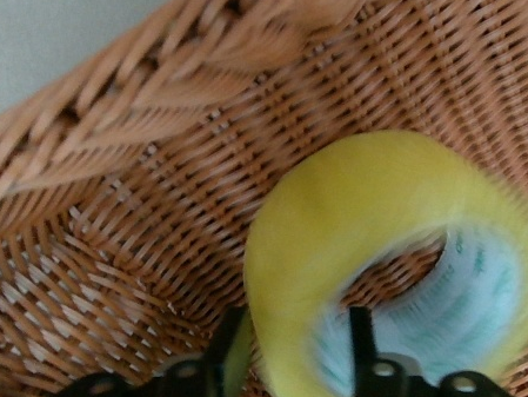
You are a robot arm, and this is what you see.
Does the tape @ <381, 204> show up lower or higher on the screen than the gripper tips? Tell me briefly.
The tape @ <381, 204> is higher in the picture.

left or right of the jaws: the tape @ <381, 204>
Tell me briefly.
For the tape @ <381, 204>, it's right.

